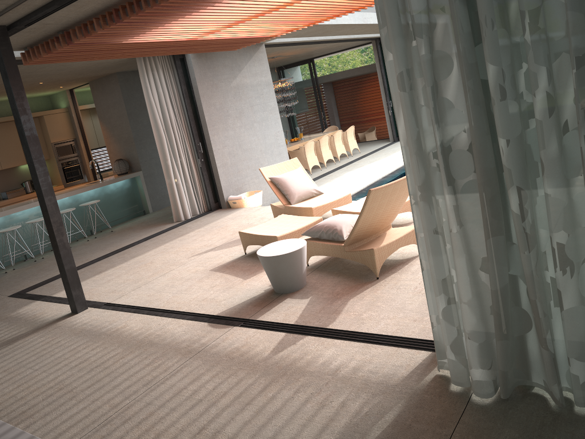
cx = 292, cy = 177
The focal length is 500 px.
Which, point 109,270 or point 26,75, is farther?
point 26,75

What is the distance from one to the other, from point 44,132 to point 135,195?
2650 millimetres

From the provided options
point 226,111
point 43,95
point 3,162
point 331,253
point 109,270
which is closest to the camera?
point 331,253

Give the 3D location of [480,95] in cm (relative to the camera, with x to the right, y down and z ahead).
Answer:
(84, -37, 226)

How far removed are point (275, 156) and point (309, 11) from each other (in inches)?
169

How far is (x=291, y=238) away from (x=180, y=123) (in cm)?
433

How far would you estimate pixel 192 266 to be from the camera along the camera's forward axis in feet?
20.0

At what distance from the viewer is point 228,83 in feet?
31.6

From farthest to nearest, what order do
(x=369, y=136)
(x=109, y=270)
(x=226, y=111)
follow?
(x=369, y=136), (x=226, y=111), (x=109, y=270)

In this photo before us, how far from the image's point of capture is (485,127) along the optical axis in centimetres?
229

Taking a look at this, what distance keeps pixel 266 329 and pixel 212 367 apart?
1.89 ft

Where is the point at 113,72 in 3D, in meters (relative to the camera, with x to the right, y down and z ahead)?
(-3.60, -2.10, 10.19)

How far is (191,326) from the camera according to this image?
169 inches

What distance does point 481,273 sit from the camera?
2.55m

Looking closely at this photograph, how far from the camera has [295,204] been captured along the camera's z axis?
7033 mm

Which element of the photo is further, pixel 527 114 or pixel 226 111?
pixel 226 111

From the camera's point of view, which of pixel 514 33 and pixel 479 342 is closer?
pixel 514 33

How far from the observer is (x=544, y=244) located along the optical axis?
239 centimetres

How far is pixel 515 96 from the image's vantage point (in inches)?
86.2

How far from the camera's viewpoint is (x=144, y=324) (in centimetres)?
454

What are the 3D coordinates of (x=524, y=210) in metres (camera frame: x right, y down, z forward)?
(1.03, 0.15, 2.25)

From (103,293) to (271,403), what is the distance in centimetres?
352

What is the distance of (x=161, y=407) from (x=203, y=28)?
452 cm
